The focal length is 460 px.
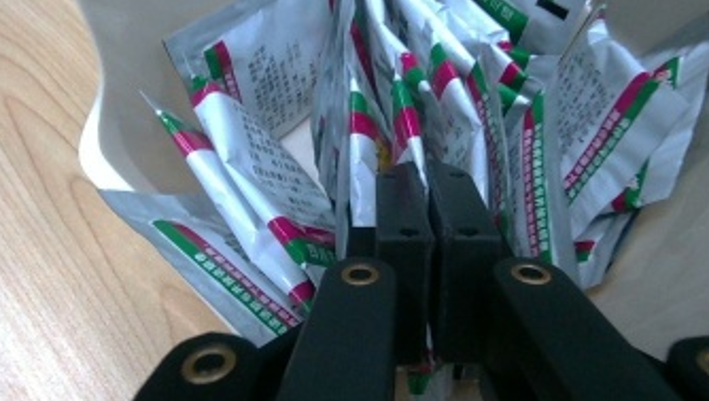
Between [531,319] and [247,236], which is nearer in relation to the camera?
[531,319]

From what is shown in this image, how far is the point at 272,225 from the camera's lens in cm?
10.7

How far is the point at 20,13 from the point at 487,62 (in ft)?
0.702

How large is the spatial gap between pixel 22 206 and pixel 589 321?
0.190 m

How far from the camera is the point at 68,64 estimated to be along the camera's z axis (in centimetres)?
20.4

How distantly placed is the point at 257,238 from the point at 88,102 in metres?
0.135

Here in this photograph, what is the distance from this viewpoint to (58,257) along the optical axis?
166mm

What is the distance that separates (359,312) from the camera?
0.064 metres

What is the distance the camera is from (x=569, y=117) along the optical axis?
119 mm

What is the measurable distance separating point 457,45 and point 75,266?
0.149 meters

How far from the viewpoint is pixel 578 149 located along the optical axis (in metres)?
0.113

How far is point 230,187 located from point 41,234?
100 mm

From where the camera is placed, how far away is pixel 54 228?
0.559ft

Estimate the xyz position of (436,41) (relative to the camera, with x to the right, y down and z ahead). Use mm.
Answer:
(25, -48, 137)

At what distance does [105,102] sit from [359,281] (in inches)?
3.65

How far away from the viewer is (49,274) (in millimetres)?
163

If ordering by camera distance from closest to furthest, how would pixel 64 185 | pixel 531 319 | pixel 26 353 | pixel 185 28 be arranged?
pixel 531 319 < pixel 185 28 < pixel 26 353 < pixel 64 185

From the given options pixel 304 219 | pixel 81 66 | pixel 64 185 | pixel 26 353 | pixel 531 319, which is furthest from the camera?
pixel 81 66

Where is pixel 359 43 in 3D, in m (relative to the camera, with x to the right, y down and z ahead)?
(0.002, -0.048, 0.138)

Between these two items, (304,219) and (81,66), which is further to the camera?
(81,66)

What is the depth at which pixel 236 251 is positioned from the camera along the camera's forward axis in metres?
0.114

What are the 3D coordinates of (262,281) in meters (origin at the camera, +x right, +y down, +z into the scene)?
(-0.021, 0.018, 0.108)
